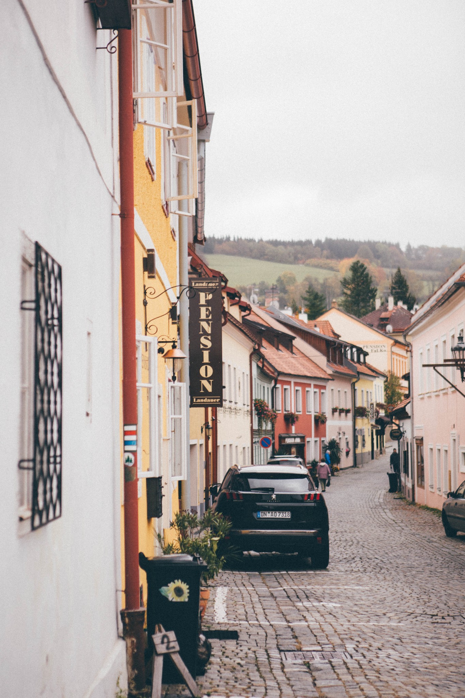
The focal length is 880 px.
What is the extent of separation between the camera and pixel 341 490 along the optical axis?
4097 cm

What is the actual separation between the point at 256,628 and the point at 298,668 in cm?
169

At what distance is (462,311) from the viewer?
81.4 ft

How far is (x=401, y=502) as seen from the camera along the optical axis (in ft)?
112

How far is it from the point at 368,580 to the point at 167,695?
22.6ft

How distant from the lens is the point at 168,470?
11234 millimetres

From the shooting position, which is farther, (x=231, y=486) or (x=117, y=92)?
(x=231, y=486)

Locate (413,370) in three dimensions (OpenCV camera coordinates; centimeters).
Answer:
(734, 88, 3559)

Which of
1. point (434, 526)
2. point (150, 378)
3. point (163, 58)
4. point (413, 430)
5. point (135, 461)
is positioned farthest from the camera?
point (413, 430)

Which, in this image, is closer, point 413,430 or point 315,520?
point 315,520

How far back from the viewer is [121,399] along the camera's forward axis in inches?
257

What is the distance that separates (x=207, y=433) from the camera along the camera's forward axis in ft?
85.5

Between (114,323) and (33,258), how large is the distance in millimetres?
2675

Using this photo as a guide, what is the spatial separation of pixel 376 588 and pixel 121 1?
28.3ft

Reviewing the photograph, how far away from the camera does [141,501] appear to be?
26.9 feet

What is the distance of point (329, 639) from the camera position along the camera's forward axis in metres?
8.30

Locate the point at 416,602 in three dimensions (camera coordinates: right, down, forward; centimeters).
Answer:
(223, 306, 1061)

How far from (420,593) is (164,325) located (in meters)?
4.79

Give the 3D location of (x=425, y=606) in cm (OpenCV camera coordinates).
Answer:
(226, 302, 1029)

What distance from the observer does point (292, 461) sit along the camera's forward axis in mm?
32812

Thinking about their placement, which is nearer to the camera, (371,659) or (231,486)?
(371,659)

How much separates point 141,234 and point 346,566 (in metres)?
7.98

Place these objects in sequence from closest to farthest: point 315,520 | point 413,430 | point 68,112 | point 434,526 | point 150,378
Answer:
1. point 68,112
2. point 150,378
3. point 315,520
4. point 434,526
5. point 413,430
